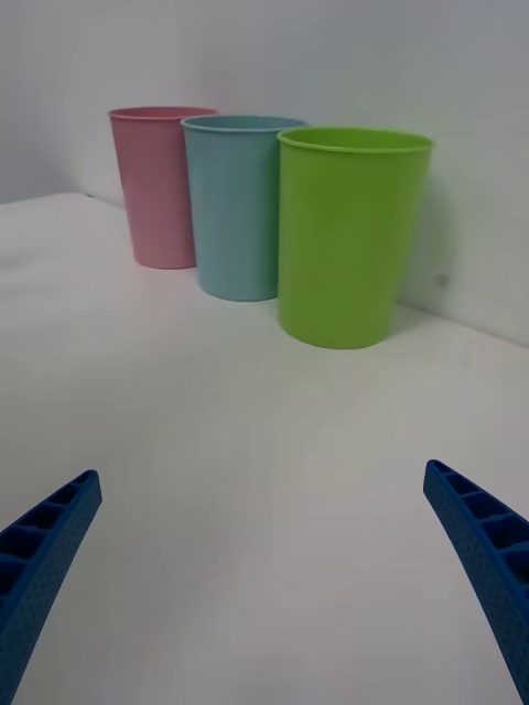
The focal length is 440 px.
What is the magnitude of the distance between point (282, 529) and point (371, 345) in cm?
27.7

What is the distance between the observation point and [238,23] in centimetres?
59.7

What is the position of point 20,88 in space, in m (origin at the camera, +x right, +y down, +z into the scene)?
(-0.580, -0.649, 1.037)

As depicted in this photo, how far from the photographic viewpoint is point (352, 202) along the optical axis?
0.418m

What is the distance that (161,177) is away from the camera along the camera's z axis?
2.029ft

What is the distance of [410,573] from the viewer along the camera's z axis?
0.291 metres

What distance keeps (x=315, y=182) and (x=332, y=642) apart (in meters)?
0.378

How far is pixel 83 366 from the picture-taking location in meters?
0.481

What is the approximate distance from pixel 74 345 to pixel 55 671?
0.352m

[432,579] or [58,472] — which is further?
[58,472]

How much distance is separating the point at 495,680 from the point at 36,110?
1294mm

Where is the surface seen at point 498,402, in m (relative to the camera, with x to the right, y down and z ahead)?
(0.245, 0.048, 0.441)

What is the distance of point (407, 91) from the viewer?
49.8cm

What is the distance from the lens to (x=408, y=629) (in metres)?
0.262

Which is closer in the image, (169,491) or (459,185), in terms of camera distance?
(169,491)

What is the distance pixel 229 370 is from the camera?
0.479 metres

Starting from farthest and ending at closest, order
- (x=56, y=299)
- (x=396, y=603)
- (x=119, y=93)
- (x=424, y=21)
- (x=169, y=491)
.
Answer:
(x=119, y=93) → (x=56, y=299) → (x=424, y=21) → (x=169, y=491) → (x=396, y=603)

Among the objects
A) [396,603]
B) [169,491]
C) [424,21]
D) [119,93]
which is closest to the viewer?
[396,603]

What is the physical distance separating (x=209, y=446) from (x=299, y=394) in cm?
11.2

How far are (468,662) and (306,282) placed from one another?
0.360m

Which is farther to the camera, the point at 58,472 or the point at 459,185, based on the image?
the point at 459,185

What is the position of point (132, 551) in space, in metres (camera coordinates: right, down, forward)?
(-0.089, 0.137, 0.301)

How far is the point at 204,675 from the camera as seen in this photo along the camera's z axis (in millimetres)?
240
